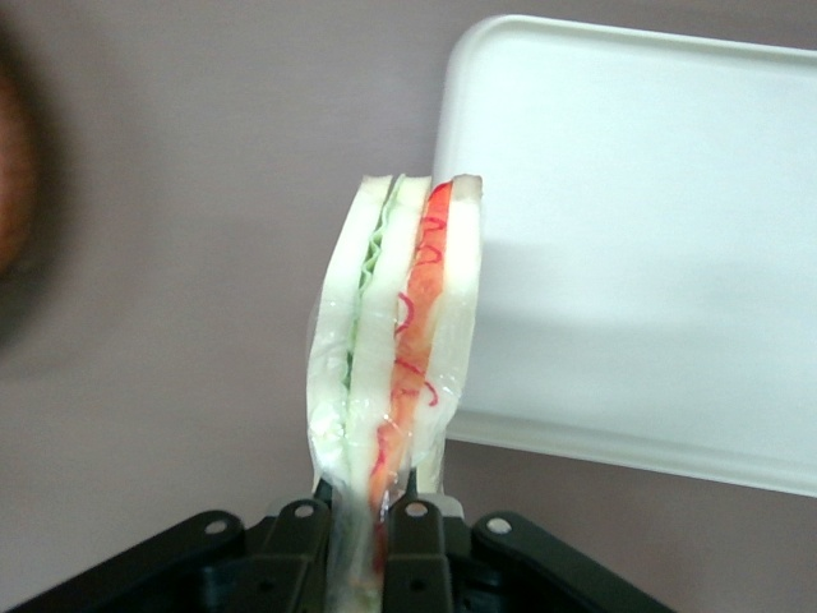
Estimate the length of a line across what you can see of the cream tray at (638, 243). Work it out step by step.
Real size ≈ 27.7 cm
Edges: (624, 30), (624, 465)
Apparent size = 465 - 30 = 435 px
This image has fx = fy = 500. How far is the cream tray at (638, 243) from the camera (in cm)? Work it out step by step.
Distance = focal length × real size / apparent size = 500 × 27.7 / 435 = 31.8 cm
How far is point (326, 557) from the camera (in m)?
0.113
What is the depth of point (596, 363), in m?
0.328
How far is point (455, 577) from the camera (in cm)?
10.7
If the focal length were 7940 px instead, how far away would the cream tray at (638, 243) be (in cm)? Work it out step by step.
Distance = focal length × real size / apparent size = 7940 × 27.7 / 435 = 505.6 cm
